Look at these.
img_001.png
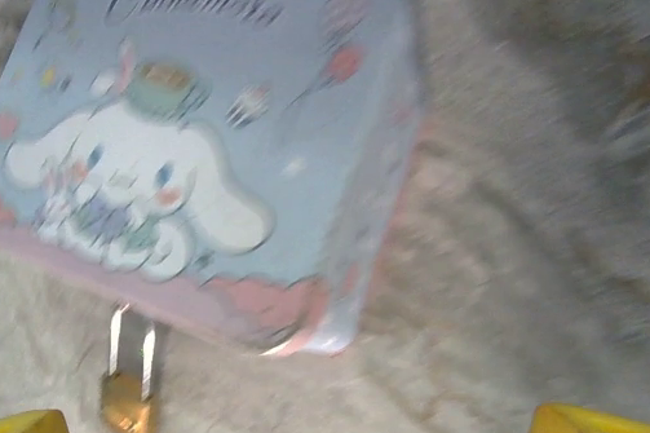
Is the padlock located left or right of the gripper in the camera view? Left.
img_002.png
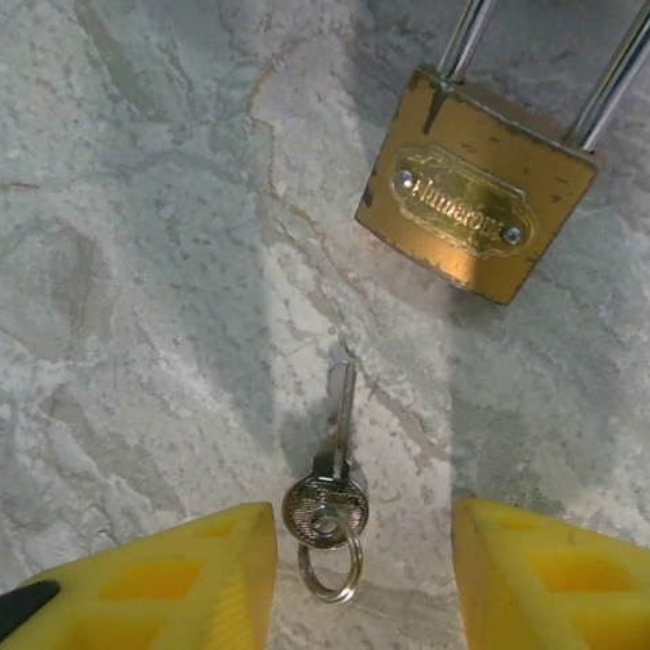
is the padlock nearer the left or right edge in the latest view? Right.
